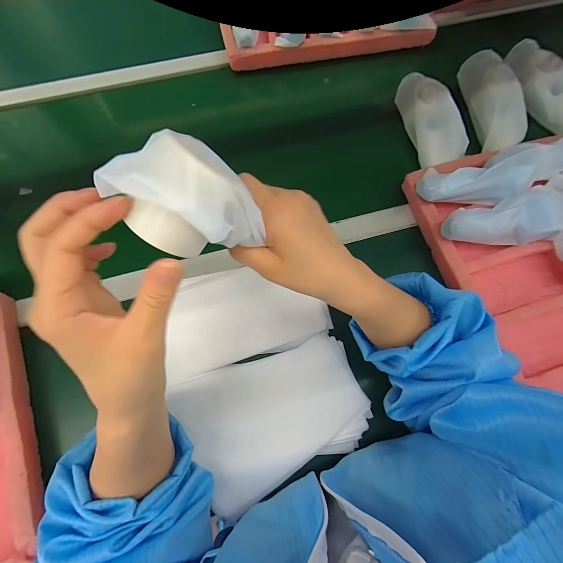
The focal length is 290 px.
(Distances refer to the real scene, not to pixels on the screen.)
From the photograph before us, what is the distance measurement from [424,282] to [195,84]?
616 millimetres

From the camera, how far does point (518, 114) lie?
1.646ft

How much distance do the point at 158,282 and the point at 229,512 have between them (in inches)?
13.08

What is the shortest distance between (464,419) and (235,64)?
27.04 inches

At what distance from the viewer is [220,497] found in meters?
0.35

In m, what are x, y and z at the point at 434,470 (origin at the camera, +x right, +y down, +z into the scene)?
(0.116, 0.144, 0.220)

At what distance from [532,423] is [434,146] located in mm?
447

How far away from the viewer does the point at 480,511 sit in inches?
6.99

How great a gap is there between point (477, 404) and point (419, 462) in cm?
6.7

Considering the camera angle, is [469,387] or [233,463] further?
[233,463]

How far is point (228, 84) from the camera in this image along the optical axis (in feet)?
2.01

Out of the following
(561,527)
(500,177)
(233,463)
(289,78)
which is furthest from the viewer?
(289,78)

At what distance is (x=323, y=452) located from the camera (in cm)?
35.1

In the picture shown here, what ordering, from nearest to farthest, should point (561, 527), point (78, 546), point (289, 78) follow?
1. point (561, 527)
2. point (78, 546)
3. point (289, 78)

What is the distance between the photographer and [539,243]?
0.43 meters

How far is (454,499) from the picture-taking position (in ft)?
0.63

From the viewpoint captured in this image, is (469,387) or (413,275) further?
(413,275)

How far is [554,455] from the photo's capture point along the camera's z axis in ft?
0.63

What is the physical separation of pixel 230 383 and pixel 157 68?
2.127ft

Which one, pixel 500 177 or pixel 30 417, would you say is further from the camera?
pixel 500 177

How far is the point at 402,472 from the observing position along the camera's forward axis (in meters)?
0.24

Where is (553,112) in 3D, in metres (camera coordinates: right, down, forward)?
(0.513, -0.319, 0.546)

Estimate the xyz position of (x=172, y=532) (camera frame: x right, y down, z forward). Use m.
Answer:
(-0.095, 0.220, 0.254)
